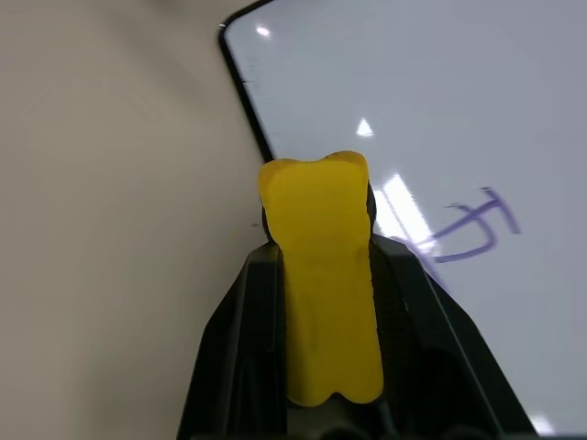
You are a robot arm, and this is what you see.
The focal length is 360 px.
Tell me the distance between the camera and point (307, 367). Measure in m. The camera sees point (307, 367) at a depth of 0.082 metres.
Measured from the camera, is point (277, 218) farther than point (447, 334)? Yes
Point (359, 229) is how far from the camera? Measure in m. The camera is separated from point (359, 229) by 0.091 metres.
Range to point (503, 225)? Measure in m. Looking through the camera, point (503, 225) is about 0.117 metres away.
What's the range from the camera to point (361, 366)? Measure in m. Point (361, 366) is at a depth of 0.082 metres.
From where this photo was taken, how far away is point (415, 278)? Measure in m. The picture puts point (415, 278) at a depth of 0.073 metres.
Quick check: how far is point (503, 225) from point (447, 334)? Measure in m. A string stretched from point (503, 225) to point (447, 334) would measure 0.071 metres.
If I drew a straight line from point (277, 218) to point (415, 278), how long would it be? Measure in m. The distance separating point (277, 218) and point (415, 278) is roughly 0.037 metres.
